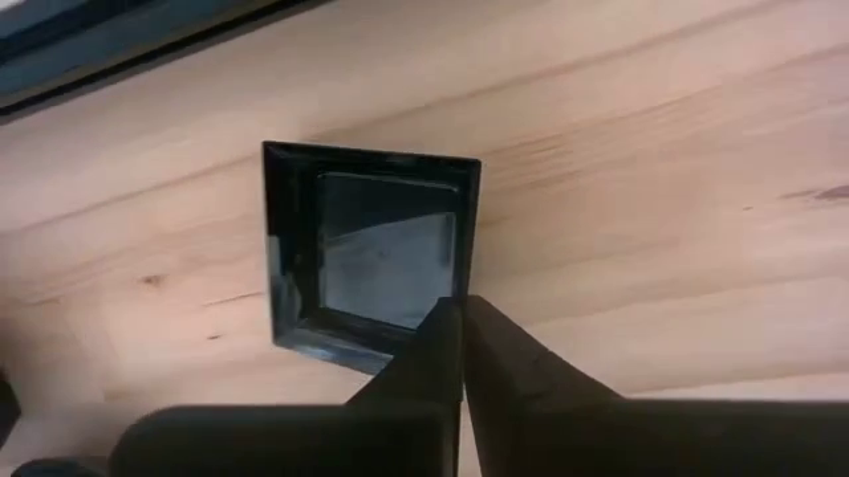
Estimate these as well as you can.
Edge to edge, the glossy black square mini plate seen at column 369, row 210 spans 6 centimetres.
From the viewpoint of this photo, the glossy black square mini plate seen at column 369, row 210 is 13 centimetres away.
